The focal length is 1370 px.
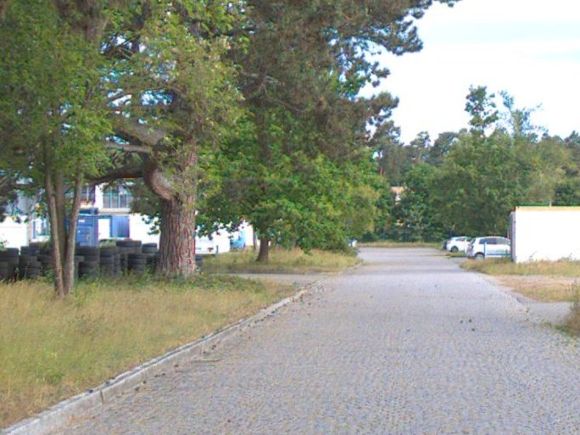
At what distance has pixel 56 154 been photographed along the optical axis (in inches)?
1000

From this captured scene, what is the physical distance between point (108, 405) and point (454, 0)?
80.2 feet

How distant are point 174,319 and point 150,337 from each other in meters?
3.55

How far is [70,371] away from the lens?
45.9 feet

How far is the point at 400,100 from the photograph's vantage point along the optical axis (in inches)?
1639

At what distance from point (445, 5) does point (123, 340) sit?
2068 centimetres

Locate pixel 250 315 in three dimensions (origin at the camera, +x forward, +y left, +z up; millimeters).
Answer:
(27018, 757, -1841)

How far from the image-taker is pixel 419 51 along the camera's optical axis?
3842 cm

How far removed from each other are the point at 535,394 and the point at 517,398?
1.00 ft

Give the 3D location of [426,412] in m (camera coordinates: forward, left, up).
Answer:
(12.26, -1.24, -1.68)

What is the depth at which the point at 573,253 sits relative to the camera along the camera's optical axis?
198ft

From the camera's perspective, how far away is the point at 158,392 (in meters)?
15.0

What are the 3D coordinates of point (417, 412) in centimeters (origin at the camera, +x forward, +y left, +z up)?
(1232, -116, -168)

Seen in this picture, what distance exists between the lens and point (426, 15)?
40.2 meters

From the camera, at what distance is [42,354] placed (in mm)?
13940

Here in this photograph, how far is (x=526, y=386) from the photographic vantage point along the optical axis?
581 inches
